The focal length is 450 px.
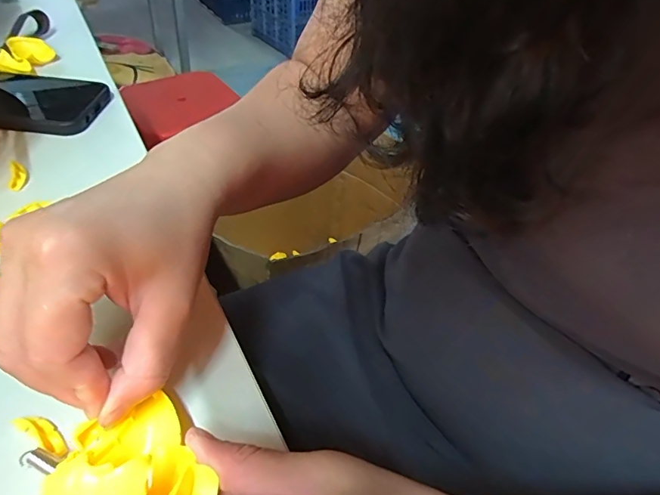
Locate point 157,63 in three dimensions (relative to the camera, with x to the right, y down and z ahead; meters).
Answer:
(-0.663, -0.708, 1.693)

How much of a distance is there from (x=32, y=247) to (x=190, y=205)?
0.07 meters

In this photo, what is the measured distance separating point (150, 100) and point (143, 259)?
0.95 metres

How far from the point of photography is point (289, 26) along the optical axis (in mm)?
2186

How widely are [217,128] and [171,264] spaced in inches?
3.55

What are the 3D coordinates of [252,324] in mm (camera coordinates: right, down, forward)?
(-59, 58, 337)

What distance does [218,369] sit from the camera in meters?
0.24

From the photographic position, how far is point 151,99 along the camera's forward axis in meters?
1.01

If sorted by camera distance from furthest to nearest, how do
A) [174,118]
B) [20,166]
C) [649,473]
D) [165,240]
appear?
[174,118]
[20,166]
[649,473]
[165,240]

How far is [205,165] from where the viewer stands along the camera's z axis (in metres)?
0.22

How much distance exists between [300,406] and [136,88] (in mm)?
976

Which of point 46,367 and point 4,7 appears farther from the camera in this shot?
point 4,7

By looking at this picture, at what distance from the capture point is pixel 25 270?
16.0cm

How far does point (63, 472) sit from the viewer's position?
16.2 centimetres

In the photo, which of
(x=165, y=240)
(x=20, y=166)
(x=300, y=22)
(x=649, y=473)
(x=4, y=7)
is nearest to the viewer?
(x=165, y=240)

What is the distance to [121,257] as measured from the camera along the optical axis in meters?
0.17

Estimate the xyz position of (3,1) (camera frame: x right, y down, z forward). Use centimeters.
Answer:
(-42.6, -32.1, 57.1)

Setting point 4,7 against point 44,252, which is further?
point 4,7

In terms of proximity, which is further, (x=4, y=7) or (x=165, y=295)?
(x=4, y=7)

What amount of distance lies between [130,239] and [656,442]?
0.970 feet

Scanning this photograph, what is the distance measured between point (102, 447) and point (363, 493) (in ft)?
0.39

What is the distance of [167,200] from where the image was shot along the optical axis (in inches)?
7.80

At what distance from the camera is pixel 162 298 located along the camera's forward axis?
0.627 ft
